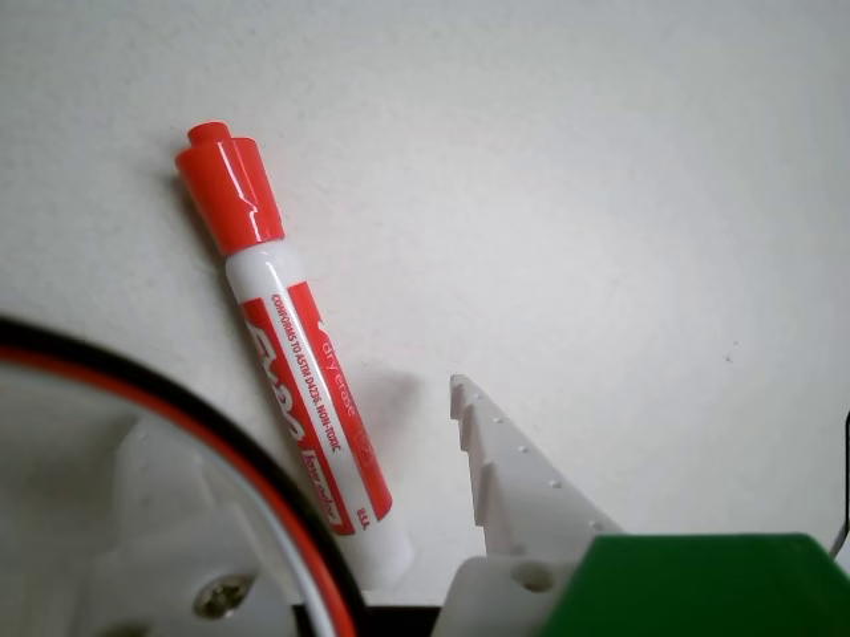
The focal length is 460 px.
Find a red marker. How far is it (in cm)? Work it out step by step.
Location: (294, 361)
Edge pixels: (203, 124), (396, 581)
Size in the image = sqrt((396 - 203)**2 + (581 - 124)**2) = 496 px
Actual size ~ 15.0 cm
Depth = focal length * actual size / size in the image = 460 * 15.0 / 496 = 13.9 cm
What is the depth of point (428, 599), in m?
0.164
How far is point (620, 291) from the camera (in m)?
0.193
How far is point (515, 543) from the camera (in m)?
0.077
